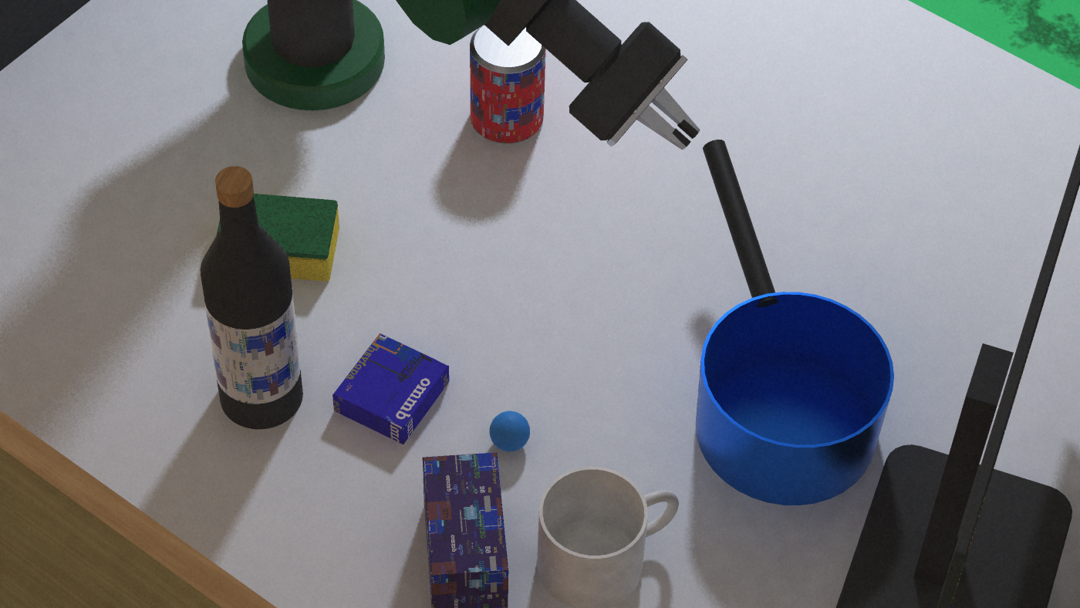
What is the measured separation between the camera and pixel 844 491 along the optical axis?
204.7cm

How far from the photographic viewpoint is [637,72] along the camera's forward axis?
1857 mm

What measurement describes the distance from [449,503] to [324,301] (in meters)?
0.31

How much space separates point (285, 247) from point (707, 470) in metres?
0.45

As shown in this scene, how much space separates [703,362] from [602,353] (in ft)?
0.49

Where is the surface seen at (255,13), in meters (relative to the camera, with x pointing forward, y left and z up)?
(2.355, 0.292, 0.299)

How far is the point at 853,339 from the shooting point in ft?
6.81

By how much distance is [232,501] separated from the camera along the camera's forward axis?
2.03m

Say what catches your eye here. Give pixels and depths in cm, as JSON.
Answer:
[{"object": "box", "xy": [391, 388], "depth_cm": 207.4}, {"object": "can", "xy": [506, 86], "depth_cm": 222.4}]

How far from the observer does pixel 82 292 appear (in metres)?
2.17

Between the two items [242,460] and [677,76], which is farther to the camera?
[677,76]

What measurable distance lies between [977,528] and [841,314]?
22.5 centimetres

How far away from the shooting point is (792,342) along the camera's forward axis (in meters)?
2.12

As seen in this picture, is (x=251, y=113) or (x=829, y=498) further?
(x=251, y=113)

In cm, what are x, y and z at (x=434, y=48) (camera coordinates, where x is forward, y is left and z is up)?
(237.3, 10.9, 26.4)

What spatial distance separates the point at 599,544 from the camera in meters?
2.00

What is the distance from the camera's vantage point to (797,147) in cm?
230.0

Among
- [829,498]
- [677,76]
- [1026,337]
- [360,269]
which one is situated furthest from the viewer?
[677,76]
